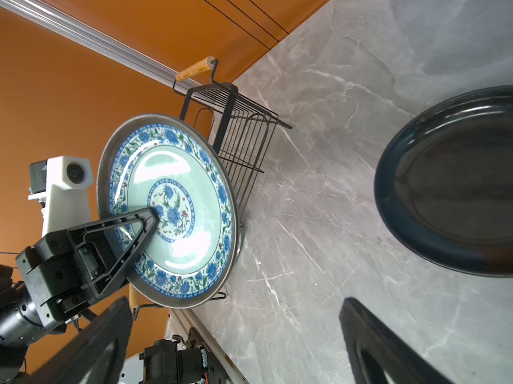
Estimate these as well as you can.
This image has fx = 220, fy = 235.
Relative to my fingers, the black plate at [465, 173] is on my right.
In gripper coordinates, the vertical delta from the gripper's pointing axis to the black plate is 6 mm up.
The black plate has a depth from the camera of 201 mm.
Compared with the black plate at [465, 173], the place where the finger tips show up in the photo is lower.
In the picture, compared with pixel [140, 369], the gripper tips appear higher.
